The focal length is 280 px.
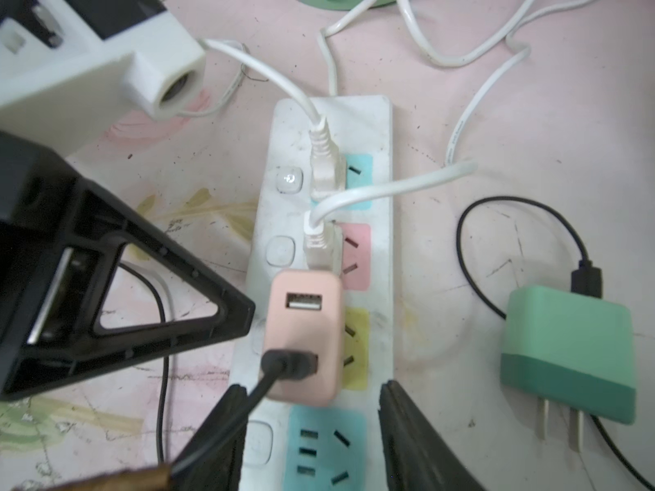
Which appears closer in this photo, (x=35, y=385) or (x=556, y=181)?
(x=35, y=385)

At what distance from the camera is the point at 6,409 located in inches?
6.26

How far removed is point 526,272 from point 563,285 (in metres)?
0.019

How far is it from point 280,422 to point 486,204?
165mm

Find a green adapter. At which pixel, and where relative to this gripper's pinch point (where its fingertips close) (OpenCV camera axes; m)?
[568, 356], offset (0.108, -0.005, 0.030)

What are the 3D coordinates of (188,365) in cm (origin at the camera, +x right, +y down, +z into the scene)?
(-8.5, 6.8, 16.2)

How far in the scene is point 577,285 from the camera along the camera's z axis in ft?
0.486

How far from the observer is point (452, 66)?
21.5cm

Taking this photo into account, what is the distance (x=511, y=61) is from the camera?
0.207 m

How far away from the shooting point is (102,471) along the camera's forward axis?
14.6cm

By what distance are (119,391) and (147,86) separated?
161mm

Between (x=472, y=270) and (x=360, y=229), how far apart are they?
0.073 metres

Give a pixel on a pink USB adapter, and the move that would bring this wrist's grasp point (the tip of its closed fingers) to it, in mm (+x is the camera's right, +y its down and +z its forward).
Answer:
(303, 336), offset (-2, -22, -5)

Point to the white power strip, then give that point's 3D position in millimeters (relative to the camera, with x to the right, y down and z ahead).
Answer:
(383, 255), at (28, 4, 144)

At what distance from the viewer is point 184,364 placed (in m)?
0.163

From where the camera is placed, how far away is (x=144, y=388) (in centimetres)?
15.9

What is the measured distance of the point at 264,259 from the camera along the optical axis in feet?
0.499

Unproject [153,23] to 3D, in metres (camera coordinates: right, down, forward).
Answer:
(-0.069, -0.082, 0.103)

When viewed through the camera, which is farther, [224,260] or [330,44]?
[330,44]

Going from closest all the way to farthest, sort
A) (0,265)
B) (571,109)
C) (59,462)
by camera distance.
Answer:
(0,265), (59,462), (571,109)
